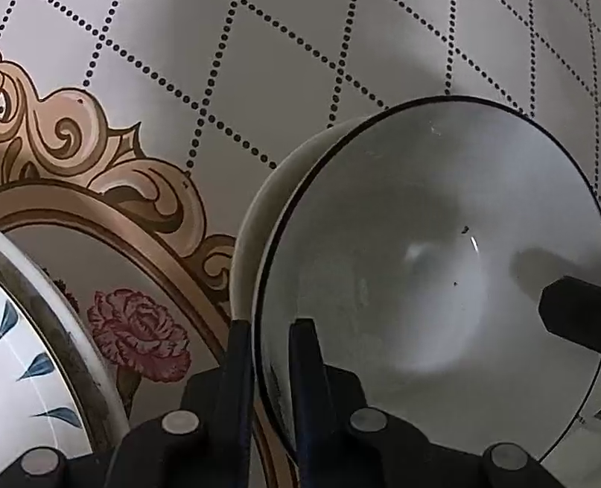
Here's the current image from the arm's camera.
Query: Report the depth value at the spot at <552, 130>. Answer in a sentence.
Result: Its depth is about 231 millimeters.
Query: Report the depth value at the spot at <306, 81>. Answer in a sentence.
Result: Its depth is about 202 millimeters.
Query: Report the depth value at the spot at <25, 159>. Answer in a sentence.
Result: Its depth is about 176 millimeters.
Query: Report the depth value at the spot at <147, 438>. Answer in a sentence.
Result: Its depth is about 75 millimeters.
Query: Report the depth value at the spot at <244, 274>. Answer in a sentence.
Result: Its depth is about 158 millimeters.
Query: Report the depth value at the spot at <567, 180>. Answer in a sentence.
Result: Its depth is about 123 millimeters.
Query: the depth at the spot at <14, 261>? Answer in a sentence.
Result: It's about 130 millimeters away.
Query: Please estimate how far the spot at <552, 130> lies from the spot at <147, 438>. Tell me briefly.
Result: 255 millimeters or so.
